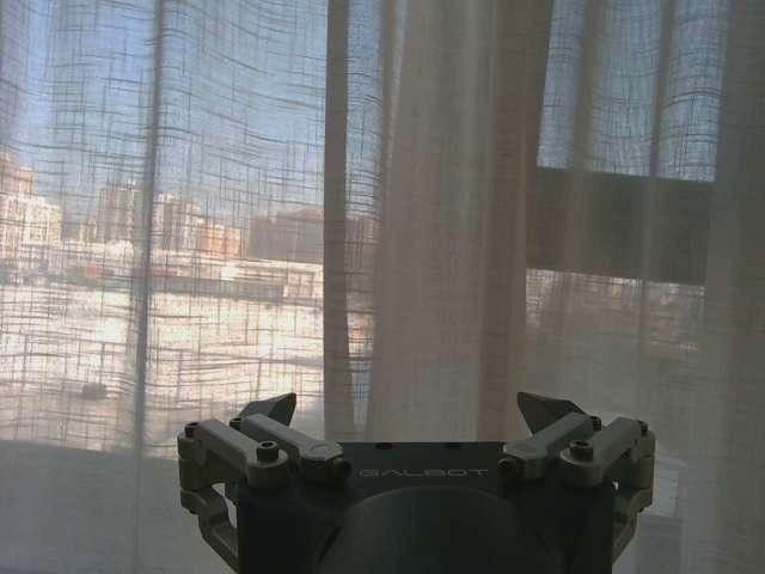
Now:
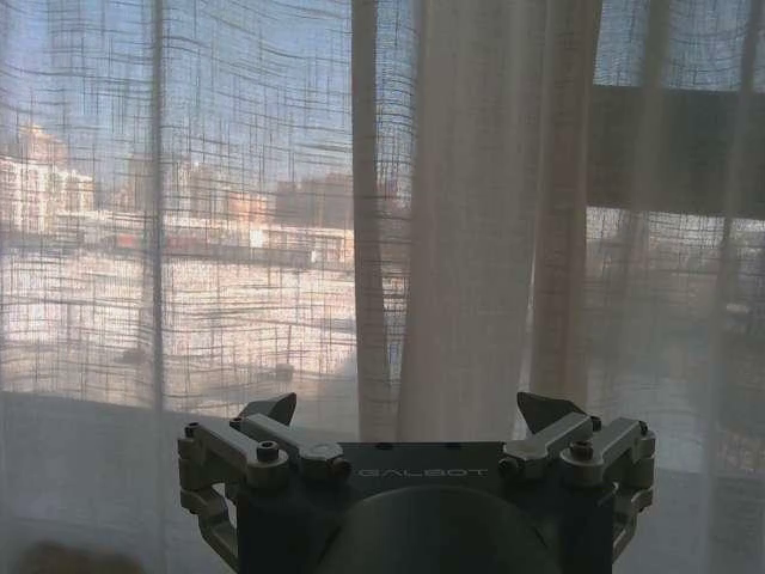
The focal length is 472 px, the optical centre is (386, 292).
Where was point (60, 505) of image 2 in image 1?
[30, 554]
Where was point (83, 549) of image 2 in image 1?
out of view
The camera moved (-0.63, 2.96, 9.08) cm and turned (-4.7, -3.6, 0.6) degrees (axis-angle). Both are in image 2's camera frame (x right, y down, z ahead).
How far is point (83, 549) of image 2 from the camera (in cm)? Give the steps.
Match in image 1: out of view, so can't triangulate
Depth by eye ≈ 78.1 cm
